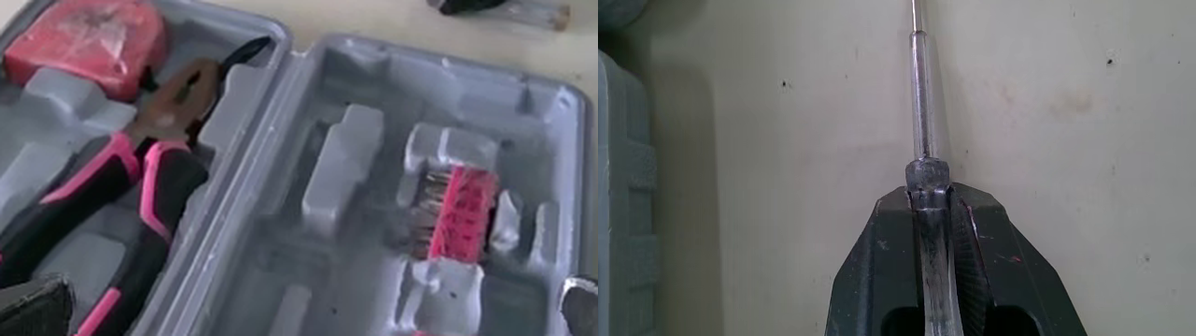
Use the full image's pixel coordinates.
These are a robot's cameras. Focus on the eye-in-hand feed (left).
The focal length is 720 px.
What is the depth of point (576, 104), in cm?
28.7
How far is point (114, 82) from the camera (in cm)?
29.3
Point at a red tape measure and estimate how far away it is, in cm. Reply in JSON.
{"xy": [93, 42], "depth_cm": 30.2}
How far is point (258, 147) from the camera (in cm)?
26.8
